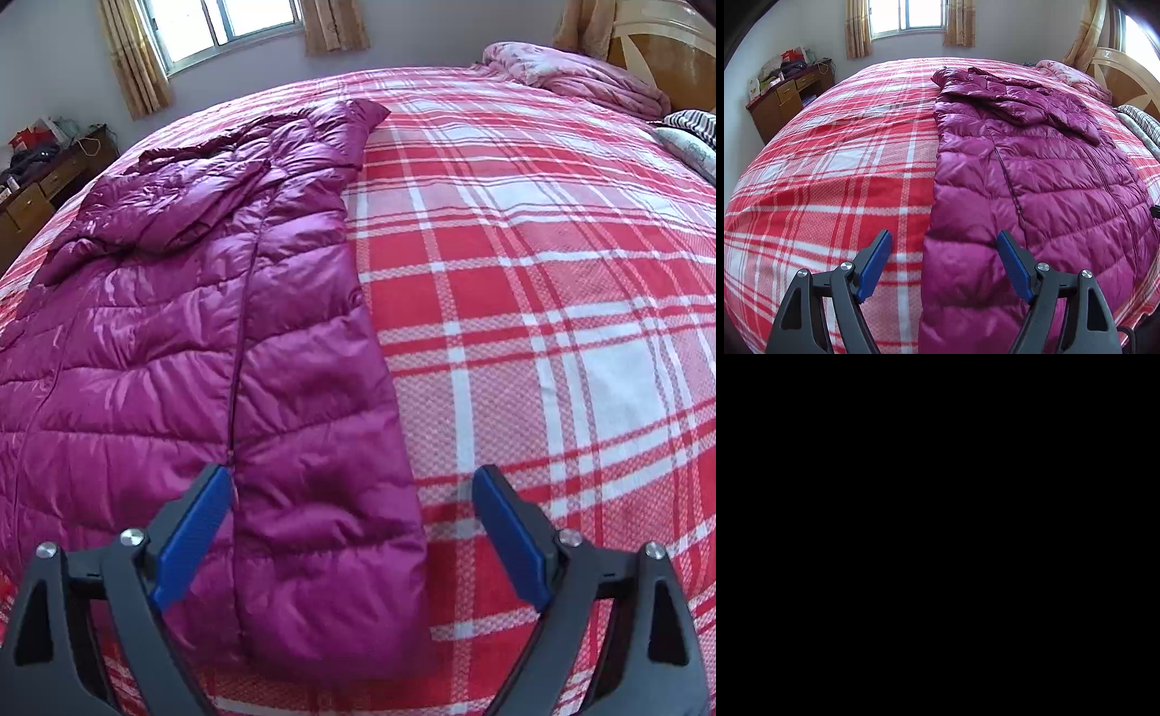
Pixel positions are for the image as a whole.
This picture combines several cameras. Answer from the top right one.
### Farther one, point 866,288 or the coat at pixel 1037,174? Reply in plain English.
Of point 866,288 and the coat at pixel 1037,174, the camera is farther from the coat at pixel 1037,174.

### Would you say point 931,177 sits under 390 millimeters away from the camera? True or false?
true

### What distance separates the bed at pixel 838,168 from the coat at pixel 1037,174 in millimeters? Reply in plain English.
The real-world distance between the bed at pixel 838,168 and the coat at pixel 1037,174 is approximately 216 millimeters.

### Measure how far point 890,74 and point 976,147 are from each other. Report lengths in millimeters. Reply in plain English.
The vector from point 890,74 to point 976,147 has a length of 631 millimeters.

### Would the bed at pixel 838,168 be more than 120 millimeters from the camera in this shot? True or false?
true

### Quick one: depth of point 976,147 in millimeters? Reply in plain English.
Seen from the camera, point 976,147 lies at a depth of 173 millimeters.

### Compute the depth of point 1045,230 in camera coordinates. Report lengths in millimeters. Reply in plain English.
The camera sees point 1045,230 at a depth of 112 millimeters.

